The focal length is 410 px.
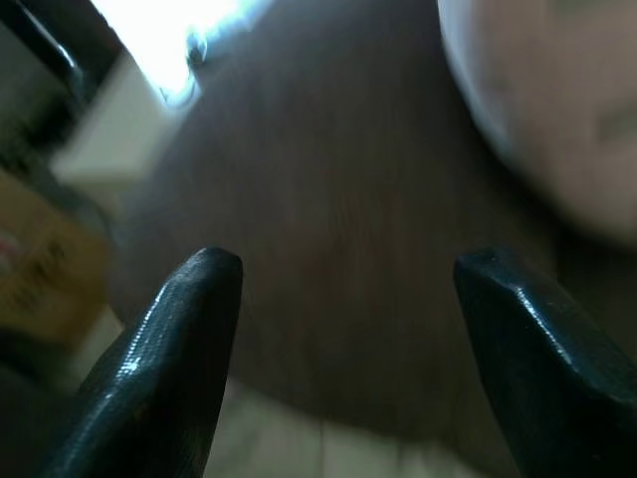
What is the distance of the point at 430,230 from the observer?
0.649 feet

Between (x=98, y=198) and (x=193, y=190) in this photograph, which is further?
(x=98, y=198)

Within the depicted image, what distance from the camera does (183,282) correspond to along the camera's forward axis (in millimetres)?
77

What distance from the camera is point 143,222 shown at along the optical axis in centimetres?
24.0

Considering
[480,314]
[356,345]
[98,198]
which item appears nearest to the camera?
[480,314]

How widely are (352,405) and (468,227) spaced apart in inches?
4.29

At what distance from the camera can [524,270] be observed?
78 mm

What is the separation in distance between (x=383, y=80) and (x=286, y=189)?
87 mm

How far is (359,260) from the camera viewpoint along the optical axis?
0.631ft

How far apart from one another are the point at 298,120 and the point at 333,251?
3.08 inches

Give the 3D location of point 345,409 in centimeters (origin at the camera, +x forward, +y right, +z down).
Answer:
(21.0, 1.5, 9.2)

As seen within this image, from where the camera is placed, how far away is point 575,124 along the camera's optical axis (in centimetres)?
17.1

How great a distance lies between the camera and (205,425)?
7.1 cm

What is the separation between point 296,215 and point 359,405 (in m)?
0.103

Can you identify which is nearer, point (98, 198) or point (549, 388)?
point (549, 388)

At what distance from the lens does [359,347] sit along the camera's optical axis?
192mm

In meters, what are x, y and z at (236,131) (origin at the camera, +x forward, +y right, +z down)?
(0.230, -0.047, -0.058)

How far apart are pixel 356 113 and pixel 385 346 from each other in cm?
12.3

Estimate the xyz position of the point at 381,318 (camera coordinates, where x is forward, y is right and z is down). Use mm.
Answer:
(189, 30, 40)

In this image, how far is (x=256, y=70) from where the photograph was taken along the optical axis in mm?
253

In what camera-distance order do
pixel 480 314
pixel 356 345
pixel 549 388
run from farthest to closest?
pixel 356 345 > pixel 480 314 > pixel 549 388

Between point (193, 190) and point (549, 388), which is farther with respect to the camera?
point (193, 190)

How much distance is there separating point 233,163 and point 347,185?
6.5 centimetres
